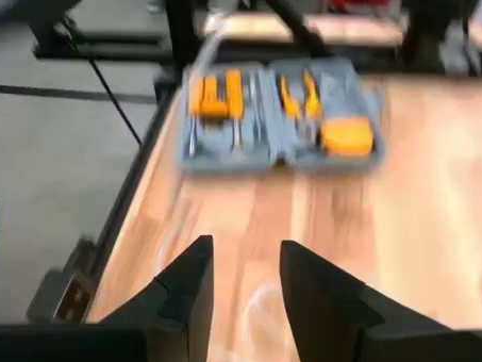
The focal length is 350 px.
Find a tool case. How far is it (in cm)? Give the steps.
Location: (308, 110)
Edges: (182, 115), (379, 115)
Size in the image = 379 − 182 = 197 px
Actual size ≈ 25.3 cm
Depth = focal length × actual size / size in the image = 350 × 25.3 / 197 = 44.9 cm
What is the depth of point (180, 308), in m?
0.063
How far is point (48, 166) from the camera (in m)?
1.477
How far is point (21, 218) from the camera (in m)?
1.319
